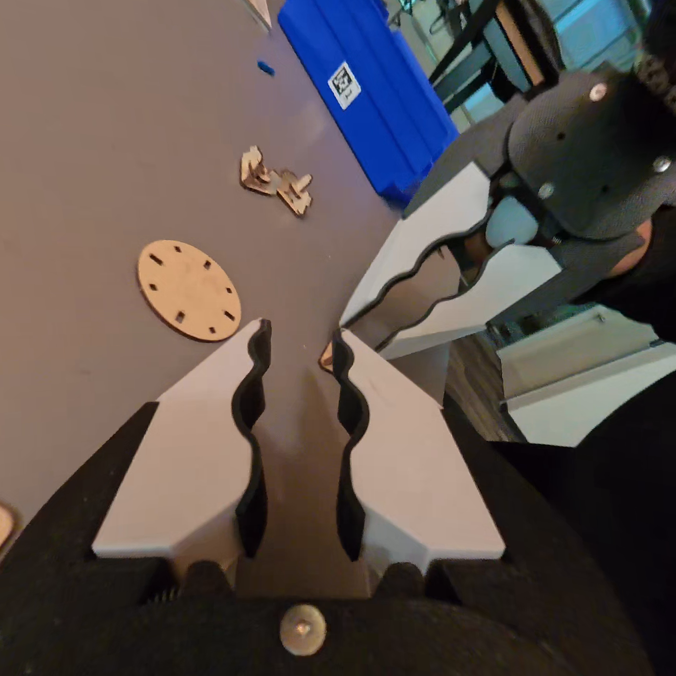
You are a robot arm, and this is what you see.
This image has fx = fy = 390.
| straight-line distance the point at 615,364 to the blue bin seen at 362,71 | 3.076 m |
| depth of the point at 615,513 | 0.223 m |
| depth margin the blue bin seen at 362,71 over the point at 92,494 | 0.421 m |
